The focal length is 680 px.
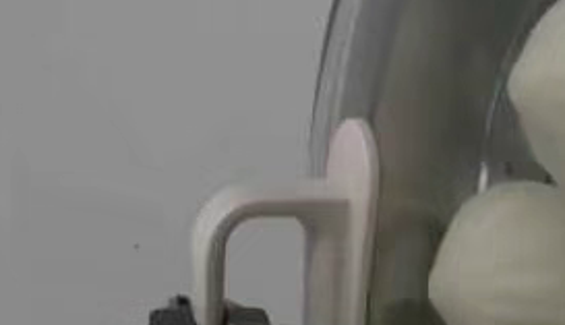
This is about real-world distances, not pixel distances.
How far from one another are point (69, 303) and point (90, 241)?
53 millimetres

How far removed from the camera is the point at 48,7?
473 mm

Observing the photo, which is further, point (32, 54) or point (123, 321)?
point (123, 321)

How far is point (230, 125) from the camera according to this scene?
0.51 metres

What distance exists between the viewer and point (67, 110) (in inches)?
19.18

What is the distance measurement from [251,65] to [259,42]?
0.02 metres

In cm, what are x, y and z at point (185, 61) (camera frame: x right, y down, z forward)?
(-7.3, -7.5, 49.6)

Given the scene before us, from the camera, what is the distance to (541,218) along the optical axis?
0.26 metres

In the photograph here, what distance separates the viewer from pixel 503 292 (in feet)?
0.84

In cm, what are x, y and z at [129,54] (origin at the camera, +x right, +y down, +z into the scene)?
(-11.3, -7.9, 48.8)

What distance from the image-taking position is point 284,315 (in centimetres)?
54.2

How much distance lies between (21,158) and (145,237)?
11.2 cm

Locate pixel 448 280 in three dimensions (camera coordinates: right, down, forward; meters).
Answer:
(0.064, 0.047, 0.284)

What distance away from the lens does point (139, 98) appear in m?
0.49

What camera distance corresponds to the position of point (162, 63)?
493 mm

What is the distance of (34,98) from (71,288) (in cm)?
15.0

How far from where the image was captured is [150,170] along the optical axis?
50.5cm

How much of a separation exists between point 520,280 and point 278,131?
28.4 centimetres

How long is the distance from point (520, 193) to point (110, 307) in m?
0.35
